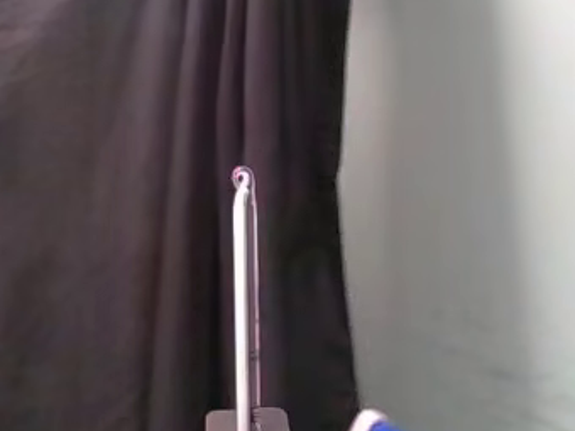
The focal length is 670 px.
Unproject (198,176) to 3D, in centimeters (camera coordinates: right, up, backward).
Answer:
(-14.7, 6.4, -108.3)

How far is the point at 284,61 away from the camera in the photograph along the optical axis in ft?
3.298

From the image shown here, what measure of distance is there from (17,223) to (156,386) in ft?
1.325

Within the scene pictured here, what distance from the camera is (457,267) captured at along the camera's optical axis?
1095 mm

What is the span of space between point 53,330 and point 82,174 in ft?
0.957

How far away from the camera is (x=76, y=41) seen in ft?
3.926

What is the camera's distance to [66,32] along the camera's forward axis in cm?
119.1

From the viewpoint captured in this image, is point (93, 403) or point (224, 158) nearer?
point (224, 158)

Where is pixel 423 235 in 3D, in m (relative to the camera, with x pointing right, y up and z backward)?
(0.229, -0.034, -1.180)

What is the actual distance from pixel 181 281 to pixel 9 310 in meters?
0.370

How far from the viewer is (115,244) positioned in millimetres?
1170

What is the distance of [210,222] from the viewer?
3.551ft

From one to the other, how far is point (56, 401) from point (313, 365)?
48.9 cm

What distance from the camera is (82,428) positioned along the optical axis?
1154mm

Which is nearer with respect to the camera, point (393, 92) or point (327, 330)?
point (327, 330)

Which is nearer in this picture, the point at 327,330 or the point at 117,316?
the point at 327,330

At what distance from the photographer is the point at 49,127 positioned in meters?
1.194

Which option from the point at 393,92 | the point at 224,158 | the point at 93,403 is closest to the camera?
the point at 224,158

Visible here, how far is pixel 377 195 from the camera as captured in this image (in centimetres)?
132.8

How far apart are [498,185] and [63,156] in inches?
29.34

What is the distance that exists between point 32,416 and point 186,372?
1.143ft

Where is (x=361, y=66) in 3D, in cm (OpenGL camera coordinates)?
(14.6, 30.4, -137.4)

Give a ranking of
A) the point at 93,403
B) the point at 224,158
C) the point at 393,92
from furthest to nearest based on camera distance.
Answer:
the point at 393,92 → the point at 93,403 → the point at 224,158
